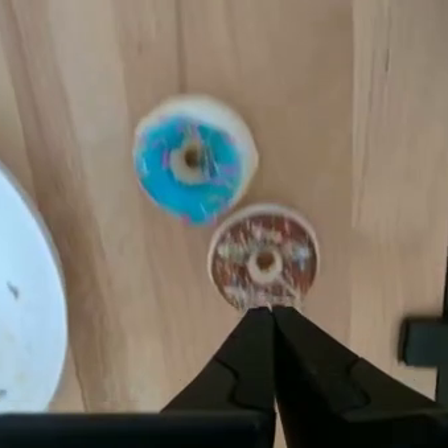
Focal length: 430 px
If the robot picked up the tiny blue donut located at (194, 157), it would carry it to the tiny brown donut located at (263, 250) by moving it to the right in the frame.
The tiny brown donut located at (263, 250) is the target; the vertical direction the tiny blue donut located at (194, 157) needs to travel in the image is down.
